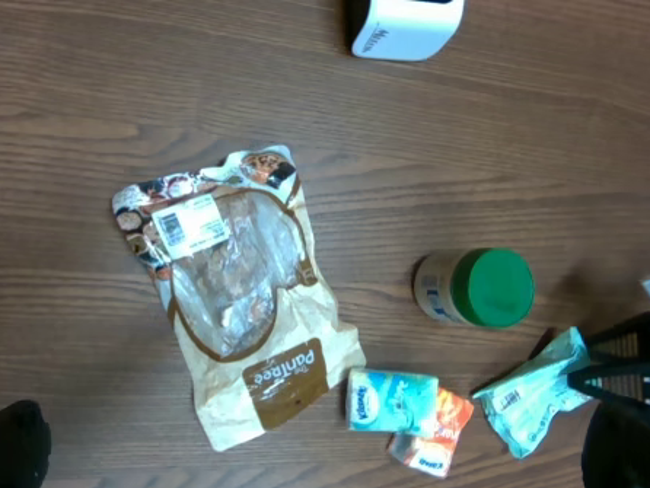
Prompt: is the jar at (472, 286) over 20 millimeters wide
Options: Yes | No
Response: Yes

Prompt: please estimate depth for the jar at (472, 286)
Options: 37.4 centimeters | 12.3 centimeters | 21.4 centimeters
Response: 37.4 centimeters

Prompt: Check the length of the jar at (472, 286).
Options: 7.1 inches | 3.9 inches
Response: 3.9 inches

